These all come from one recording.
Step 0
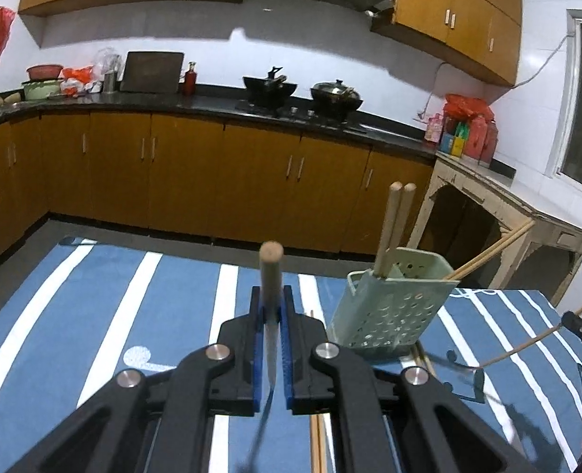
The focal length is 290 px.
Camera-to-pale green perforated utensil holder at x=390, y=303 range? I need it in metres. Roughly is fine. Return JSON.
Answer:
{"value_m": 0.3}
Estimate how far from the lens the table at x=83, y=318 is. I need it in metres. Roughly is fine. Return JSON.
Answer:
{"value_m": 0.3}
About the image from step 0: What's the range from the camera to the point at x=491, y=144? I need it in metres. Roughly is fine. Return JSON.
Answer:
{"value_m": 1.7}
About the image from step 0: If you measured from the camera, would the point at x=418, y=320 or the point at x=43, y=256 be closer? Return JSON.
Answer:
{"value": "point at x=418, y=320"}
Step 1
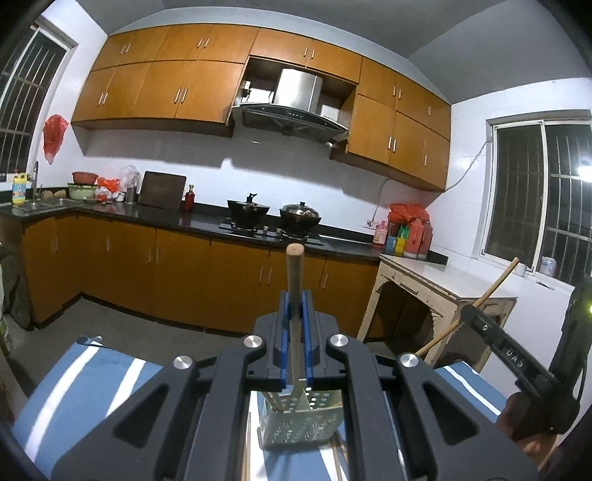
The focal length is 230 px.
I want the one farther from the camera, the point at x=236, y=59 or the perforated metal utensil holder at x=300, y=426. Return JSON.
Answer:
{"value": "point at x=236, y=59"}
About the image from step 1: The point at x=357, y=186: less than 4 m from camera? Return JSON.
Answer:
{"value": true}
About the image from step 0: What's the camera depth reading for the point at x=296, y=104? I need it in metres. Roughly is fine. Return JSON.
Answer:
{"value_m": 1.8}
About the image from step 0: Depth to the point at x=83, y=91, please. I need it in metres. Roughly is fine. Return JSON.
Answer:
{"value_m": 1.4}
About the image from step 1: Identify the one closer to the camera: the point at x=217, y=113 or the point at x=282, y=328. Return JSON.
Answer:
{"value": "point at x=282, y=328"}
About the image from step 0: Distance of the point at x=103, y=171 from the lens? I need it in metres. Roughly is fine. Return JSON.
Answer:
{"value_m": 1.3}
